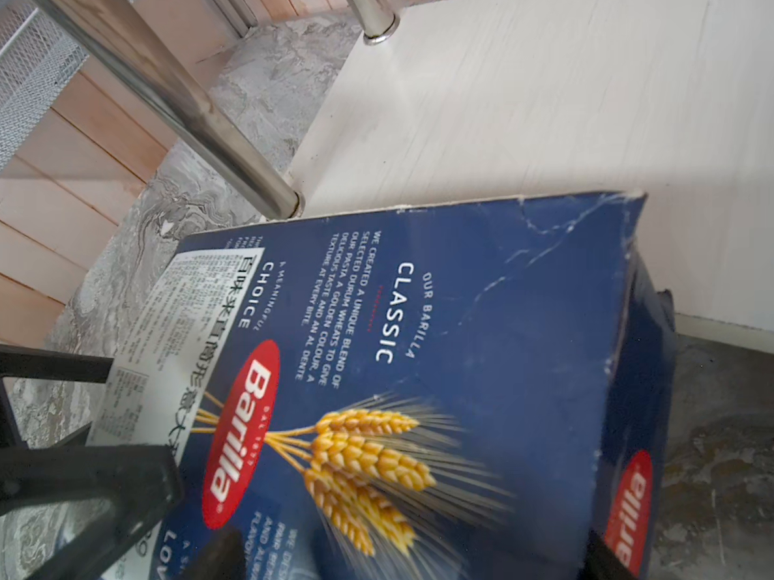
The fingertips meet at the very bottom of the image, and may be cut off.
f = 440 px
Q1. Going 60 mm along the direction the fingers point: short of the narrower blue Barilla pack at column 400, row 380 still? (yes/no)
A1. No

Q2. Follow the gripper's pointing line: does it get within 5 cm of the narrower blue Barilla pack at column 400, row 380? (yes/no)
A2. Yes

